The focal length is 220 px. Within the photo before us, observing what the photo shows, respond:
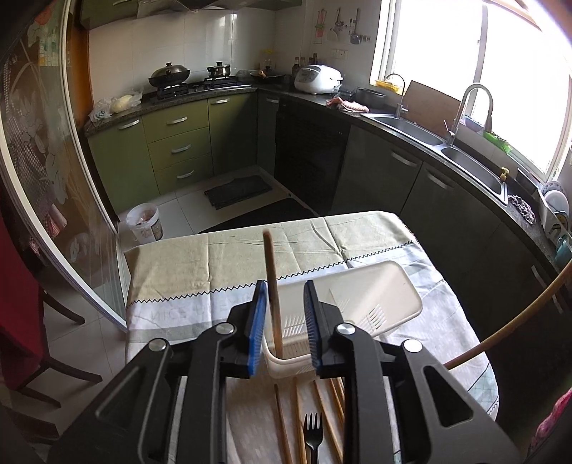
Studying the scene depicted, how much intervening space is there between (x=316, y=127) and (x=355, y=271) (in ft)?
3.71

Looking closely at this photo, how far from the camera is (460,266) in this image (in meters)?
0.71

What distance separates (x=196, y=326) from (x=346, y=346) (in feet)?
0.93

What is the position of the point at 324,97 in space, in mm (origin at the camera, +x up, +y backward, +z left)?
(870, -1187, -257)

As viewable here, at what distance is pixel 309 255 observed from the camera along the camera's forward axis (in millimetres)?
401

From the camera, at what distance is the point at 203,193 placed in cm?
168.5

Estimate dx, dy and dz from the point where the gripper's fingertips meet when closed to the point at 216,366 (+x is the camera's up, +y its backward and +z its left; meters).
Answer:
(-0.007, 0.072, 0.021)

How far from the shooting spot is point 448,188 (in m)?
0.66

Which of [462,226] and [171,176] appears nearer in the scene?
[462,226]

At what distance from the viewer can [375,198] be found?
100.9 centimetres

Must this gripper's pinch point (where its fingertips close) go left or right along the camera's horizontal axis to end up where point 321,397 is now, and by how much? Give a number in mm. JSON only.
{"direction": "right", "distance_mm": 49}

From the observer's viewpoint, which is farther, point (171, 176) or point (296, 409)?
point (171, 176)

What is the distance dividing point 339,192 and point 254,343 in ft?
3.98

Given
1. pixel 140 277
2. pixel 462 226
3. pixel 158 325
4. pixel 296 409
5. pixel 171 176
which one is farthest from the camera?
pixel 171 176

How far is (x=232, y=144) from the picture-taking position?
63.23 inches

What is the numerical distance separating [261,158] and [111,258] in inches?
54.24

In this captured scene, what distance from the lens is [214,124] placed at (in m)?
1.40

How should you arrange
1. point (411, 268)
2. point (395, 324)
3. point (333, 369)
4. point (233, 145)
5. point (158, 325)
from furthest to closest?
point (233, 145) > point (411, 268) > point (158, 325) > point (395, 324) > point (333, 369)

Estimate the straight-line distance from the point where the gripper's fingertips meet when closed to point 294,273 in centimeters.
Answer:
24.3

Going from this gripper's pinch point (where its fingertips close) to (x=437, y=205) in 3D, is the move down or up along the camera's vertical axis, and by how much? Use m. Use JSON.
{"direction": "up", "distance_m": 0.151}

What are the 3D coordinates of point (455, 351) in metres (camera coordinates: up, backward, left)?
(-0.210, -0.260, -0.305)

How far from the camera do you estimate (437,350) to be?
0.874ft

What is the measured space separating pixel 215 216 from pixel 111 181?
82.9 centimetres

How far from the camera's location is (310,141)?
121.5 centimetres

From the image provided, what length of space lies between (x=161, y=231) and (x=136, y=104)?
962 millimetres

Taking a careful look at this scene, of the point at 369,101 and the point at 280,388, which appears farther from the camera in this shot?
the point at 369,101

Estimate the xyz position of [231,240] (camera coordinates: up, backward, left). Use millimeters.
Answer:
(-11, -414, 102)
